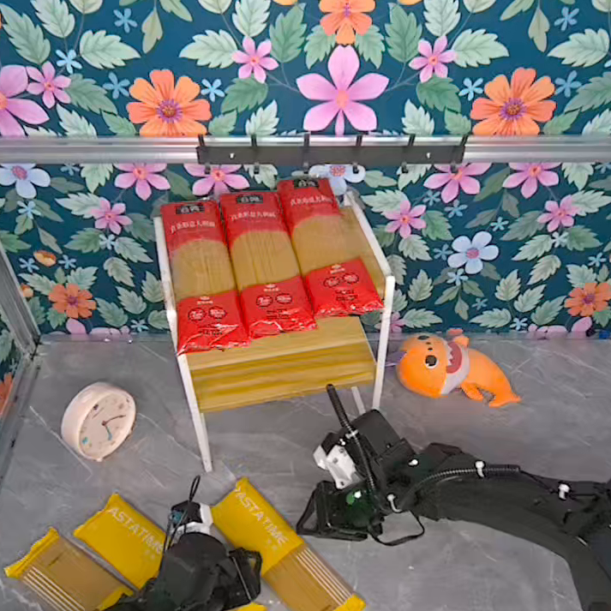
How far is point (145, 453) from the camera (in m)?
1.069
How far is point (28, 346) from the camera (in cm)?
126.5
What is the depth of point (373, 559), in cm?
94.3
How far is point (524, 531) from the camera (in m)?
0.590
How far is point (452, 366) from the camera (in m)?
1.078
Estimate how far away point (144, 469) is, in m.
1.051
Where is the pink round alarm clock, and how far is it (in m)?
(100, 418), 1.011 m
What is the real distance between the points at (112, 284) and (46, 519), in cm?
44.5
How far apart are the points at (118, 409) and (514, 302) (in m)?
0.762
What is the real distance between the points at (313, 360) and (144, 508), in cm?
35.9
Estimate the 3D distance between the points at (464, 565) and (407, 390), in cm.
31.8
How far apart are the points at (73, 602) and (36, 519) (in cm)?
17.9
